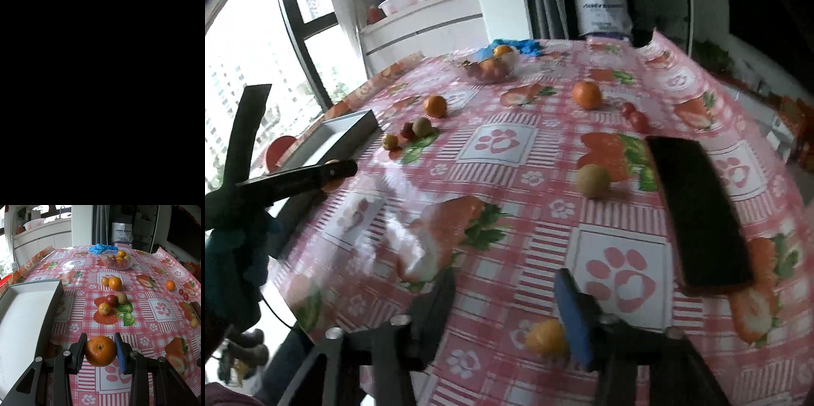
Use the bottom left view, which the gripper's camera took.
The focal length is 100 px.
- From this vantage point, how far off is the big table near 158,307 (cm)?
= 20.5
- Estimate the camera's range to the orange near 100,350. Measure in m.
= 0.088
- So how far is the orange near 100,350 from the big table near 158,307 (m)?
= 0.189
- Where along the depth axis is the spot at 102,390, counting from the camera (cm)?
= 9.5
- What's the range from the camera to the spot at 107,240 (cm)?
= 105.1
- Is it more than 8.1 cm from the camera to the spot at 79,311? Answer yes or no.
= yes
